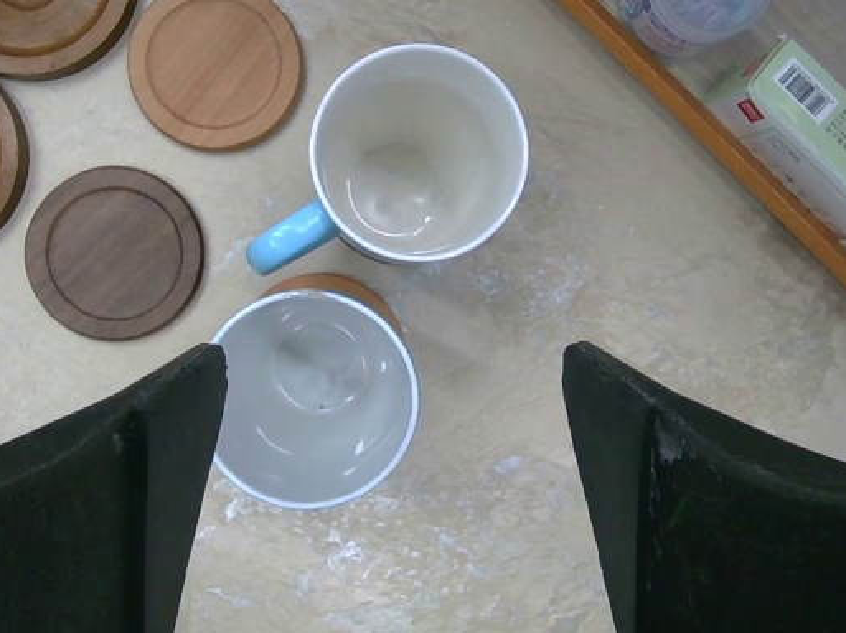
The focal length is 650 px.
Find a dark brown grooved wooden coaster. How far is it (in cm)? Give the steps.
Position in the image: (114, 244)
Endpoints: (25, 253), (203, 253)
Apparent span = 203 - 25 = 178 px
True span ≈ 9.0 cm
Distance = focal length · true span / apparent span = 650 · 9.0 / 178 = 32.9 cm
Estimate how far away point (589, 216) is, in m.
0.361
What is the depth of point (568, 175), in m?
0.360
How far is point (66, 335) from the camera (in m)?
0.335
